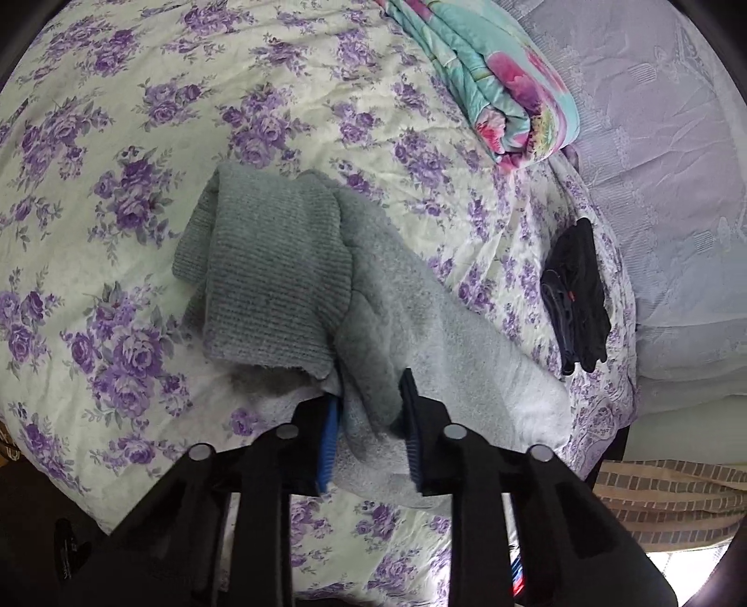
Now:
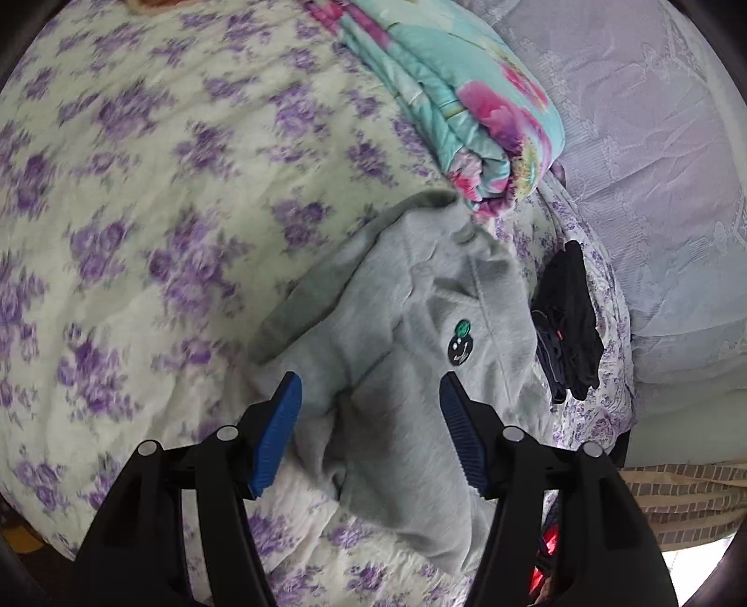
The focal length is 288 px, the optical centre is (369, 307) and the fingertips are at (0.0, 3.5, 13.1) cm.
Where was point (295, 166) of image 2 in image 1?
[353, 84]
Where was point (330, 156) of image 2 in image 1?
[381, 84]
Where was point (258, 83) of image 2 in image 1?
[324, 23]
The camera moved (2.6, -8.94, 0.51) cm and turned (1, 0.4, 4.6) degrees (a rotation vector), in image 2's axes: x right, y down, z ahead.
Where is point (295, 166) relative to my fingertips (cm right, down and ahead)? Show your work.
In image 1: (353, 84)
Lens distortion: too large to triangulate
Depth by eye ≈ 20.6 cm
Right of the camera ≈ -5.9 cm
Down from the camera ≈ -11.3 cm
Offset = (right, down, depth) − fingertips = (-5.9, -11.3, 20.6) − (0.0, 3.5, 13.1) = (-5.9, -14.8, 7.5) cm
Between the fingers? no
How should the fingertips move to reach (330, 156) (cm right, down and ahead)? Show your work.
In image 1: (381, 84)
Lens distortion: too large to triangulate
Depth by eye ≈ 22.6 cm
Right of the camera ≈ -3.4 cm
Down from the camera ≈ -13.3 cm
Offset = (right, down, depth) − fingertips = (-3.4, -13.3, 22.6) − (0.0, 3.5, 13.1) = (-3.4, -16.8, 9.5) cm
Between the fingers? no
